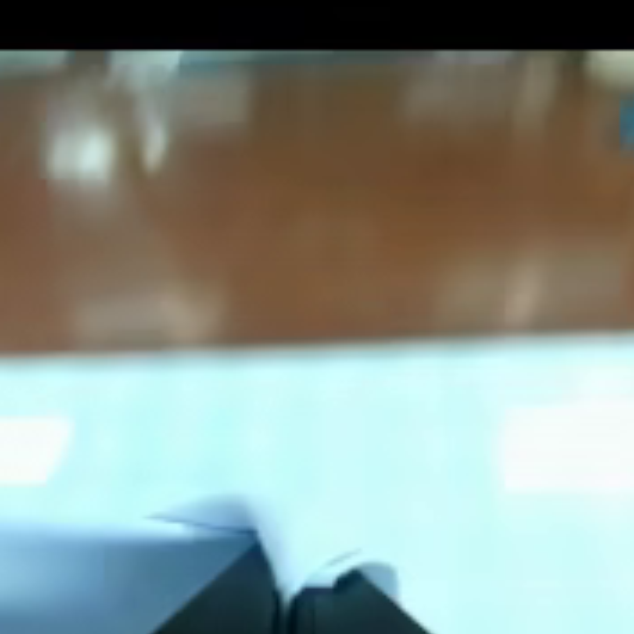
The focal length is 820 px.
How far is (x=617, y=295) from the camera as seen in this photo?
81.2 cm

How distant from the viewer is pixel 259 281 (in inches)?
33.49

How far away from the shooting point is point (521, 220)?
0.87 metres

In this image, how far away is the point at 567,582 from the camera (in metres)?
0.65

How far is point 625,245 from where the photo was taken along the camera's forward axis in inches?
33.28

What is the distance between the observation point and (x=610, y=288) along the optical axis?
817 millimetres
